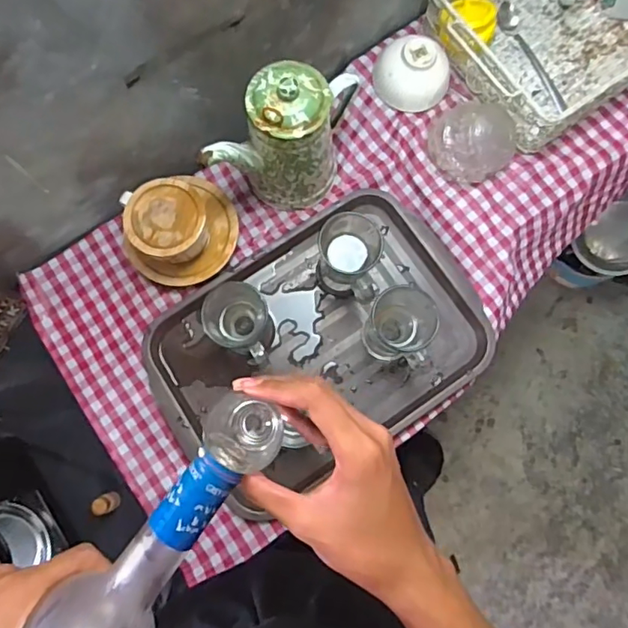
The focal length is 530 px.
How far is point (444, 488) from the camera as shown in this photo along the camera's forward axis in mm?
1433

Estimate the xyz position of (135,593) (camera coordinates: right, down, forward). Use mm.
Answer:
(-98, 151, 301)

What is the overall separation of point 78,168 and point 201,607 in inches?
19.56

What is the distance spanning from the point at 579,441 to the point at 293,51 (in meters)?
1.253

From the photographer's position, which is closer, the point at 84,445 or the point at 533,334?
the point at 84,445

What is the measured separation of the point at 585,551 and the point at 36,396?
1.371 metres

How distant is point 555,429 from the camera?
145.8 cm

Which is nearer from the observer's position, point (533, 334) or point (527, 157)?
point (527, 157)

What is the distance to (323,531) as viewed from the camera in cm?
31.1

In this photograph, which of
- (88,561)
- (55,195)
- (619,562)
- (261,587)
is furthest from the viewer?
(619,562)

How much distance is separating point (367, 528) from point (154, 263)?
518 millimetres

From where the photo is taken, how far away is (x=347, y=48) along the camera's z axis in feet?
2.487

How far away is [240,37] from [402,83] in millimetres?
248

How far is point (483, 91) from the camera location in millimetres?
750

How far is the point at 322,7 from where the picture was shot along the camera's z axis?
2.106 feet

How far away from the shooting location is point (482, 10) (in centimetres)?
74.0

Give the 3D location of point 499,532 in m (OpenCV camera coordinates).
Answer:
(0.482, 0.563, 1.444)

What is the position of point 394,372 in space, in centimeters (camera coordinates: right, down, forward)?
(10.9, 7.7, 73.6)

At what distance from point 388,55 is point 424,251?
0.284 meters

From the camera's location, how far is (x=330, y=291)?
75.6 centimetres

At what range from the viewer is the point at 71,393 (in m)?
0.728

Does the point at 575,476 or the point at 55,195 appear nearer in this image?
the point at 55,195

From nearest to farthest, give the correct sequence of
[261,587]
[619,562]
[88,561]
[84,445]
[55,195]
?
1. [88,561]
2. [261,587]
3. [55,195]
4. [84,445]
5. [619,562]
